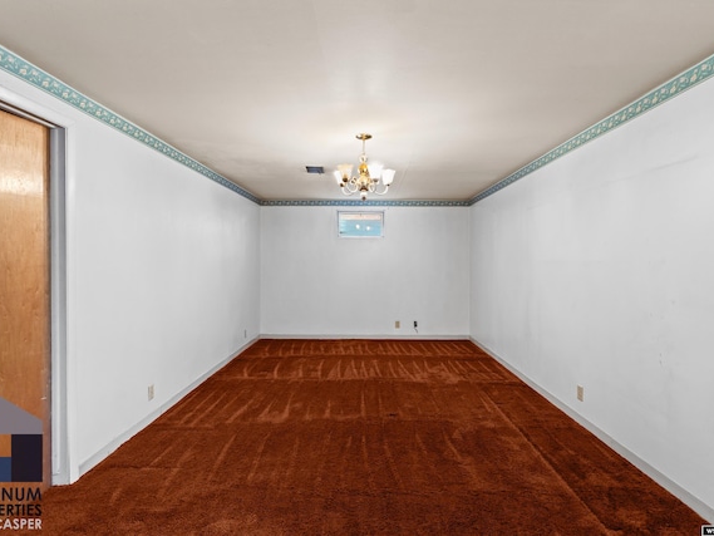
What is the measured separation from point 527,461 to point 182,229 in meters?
3.74

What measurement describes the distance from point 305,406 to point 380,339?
12.1 feet

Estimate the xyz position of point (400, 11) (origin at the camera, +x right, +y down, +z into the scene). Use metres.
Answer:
(0.19, -1.10, 1.87)

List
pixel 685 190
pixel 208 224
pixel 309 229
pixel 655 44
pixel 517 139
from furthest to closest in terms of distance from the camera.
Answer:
pixel 309 229 > pixel 208 224 > pixel 517 139 > pixel 685 190 > pixel 655 44

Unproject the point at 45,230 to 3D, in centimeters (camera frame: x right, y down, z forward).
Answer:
(-192, -23, 263)

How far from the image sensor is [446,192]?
274 inches

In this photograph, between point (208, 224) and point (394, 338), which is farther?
point (394, 338)

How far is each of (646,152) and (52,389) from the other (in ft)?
13.6

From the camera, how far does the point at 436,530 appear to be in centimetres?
230

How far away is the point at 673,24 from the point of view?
2014mm

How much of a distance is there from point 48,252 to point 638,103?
3.96m

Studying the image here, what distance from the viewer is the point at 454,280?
25.9ft

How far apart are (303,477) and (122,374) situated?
1.62 metres

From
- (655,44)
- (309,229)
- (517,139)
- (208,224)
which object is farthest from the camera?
(309,229)

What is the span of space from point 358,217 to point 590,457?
5538 millimetres

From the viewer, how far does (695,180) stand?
2514mm

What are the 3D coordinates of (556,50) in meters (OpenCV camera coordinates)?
(1.02, -1.11, 2.24)

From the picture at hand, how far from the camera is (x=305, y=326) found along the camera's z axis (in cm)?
791

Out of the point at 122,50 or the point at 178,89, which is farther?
the point at 178,89

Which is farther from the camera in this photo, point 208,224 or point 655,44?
point 208,224

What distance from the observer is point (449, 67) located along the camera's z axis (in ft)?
7.92

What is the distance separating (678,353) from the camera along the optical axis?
2643 millimetres

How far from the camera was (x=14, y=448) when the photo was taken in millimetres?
2435
